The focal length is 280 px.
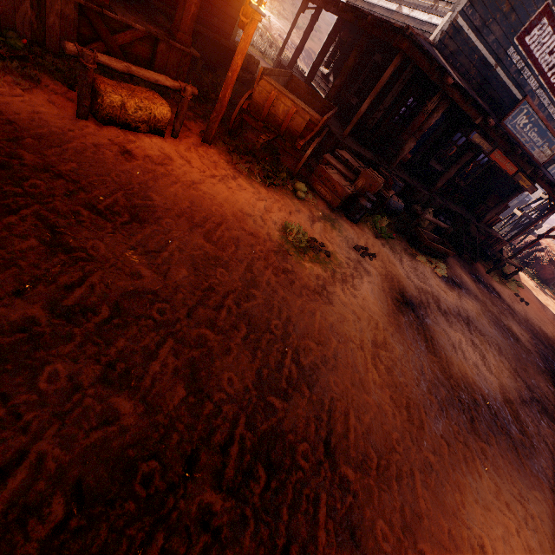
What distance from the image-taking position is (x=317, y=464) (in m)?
2.66

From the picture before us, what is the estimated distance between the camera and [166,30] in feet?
19.8

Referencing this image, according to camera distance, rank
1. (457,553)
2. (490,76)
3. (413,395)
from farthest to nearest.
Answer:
1. (490,76)
2. (413,395)
3. (457,553)

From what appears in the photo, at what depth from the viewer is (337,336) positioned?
4012 mm

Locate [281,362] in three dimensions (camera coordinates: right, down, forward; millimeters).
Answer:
(45, 980, 3215)

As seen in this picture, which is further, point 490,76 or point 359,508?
point 490,76

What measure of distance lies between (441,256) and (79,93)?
9.64 metres

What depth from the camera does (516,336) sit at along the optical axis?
333 inches

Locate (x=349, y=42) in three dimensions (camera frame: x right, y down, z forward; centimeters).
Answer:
(325, -1053, 1246)

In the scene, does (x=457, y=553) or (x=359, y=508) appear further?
(x=457, y=553)

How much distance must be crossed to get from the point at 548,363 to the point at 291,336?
9493 millimetres

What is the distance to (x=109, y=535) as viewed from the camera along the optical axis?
169cm

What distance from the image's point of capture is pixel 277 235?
16.1ft

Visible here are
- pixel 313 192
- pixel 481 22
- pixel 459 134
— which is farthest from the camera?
pixel 459 134

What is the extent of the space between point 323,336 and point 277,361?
3.06ft

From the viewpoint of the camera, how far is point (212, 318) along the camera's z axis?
3.10 meters

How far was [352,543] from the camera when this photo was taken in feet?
7.79

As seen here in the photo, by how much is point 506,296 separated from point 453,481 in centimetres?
1036

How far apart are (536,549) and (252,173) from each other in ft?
23.6

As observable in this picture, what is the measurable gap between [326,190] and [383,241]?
7.05 feet

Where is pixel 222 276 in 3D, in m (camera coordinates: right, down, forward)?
(-0.72, -0.02, 3.61)

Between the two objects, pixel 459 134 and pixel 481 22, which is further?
pixel 459 134

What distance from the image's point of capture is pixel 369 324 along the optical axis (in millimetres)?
4656
